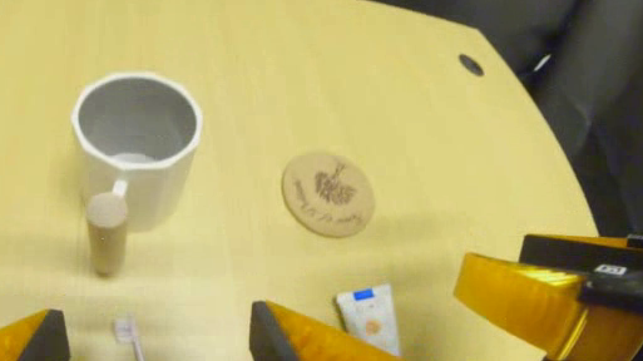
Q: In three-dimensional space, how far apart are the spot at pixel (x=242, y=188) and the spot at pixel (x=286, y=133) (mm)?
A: They're about 94 mm apart.
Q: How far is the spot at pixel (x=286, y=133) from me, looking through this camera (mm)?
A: It's 421 mm away.
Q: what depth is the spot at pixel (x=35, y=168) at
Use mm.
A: It's roughly 274 mm from the lens.
